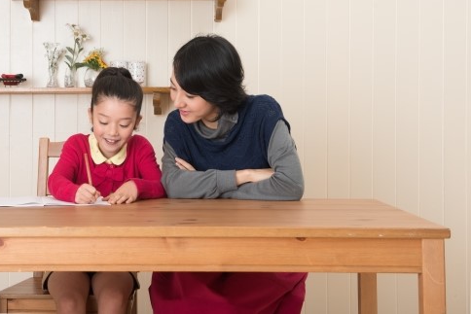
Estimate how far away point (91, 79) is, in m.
3.279
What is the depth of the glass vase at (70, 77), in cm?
327.9
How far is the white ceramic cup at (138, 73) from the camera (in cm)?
325.6
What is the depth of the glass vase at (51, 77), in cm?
327.7
